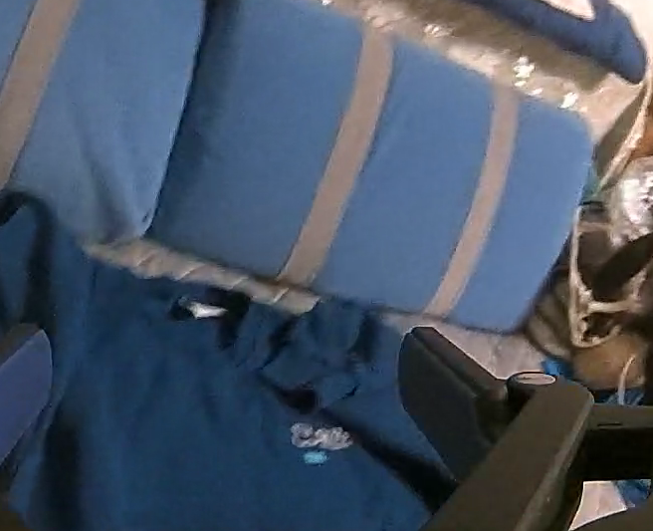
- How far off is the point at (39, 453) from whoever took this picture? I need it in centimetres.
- The depth is 49.2 cm.
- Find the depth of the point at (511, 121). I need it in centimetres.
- Estimated at 95.8 cm.
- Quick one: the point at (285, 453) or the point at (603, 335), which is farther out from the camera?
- The farther one is the point at (603, 335).
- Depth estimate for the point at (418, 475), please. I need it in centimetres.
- Its depth is about 71.3 cm.
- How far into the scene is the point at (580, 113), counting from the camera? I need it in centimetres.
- Approximately 114.0 cm.
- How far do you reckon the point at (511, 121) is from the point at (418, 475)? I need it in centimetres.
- approx 49.2 cm
